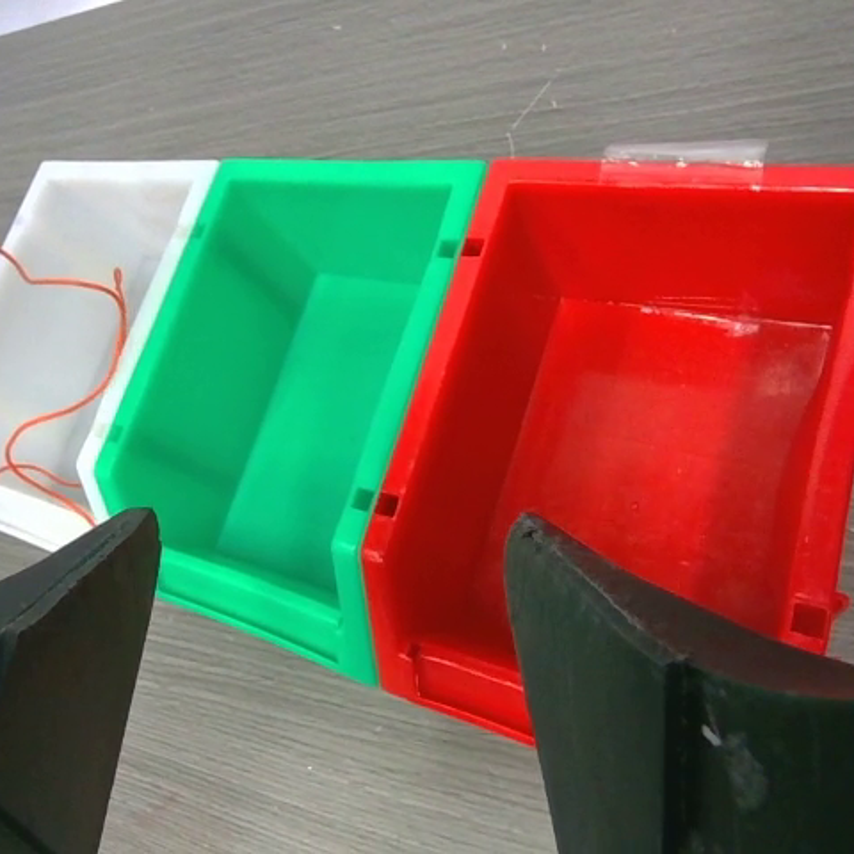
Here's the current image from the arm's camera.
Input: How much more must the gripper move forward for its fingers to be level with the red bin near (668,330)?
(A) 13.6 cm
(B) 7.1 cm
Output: A
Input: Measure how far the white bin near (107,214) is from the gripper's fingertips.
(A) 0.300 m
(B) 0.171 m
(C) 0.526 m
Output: A
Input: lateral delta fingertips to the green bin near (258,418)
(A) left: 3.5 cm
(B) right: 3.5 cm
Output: A
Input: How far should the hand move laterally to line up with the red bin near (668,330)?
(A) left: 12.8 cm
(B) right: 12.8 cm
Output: B
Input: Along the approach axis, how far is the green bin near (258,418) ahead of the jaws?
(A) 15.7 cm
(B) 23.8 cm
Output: A
